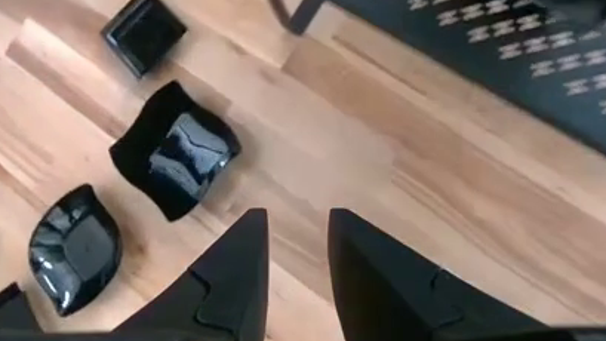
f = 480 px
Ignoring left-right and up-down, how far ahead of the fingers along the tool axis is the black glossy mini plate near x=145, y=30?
Close to 0.339 m.
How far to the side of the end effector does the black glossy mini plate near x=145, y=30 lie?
Looks like 0.112 m to the left.
